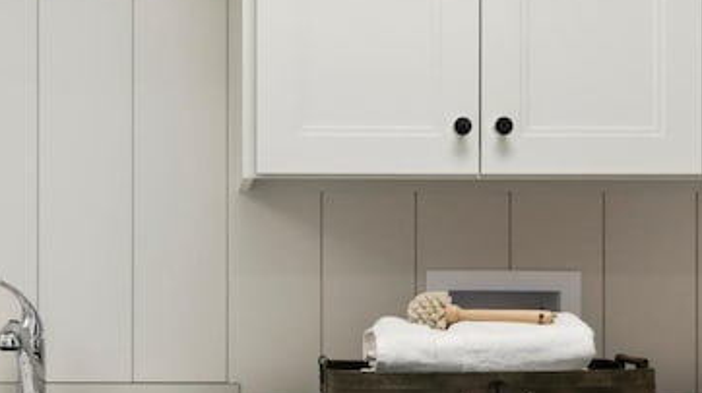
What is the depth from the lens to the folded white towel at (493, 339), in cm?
235.5
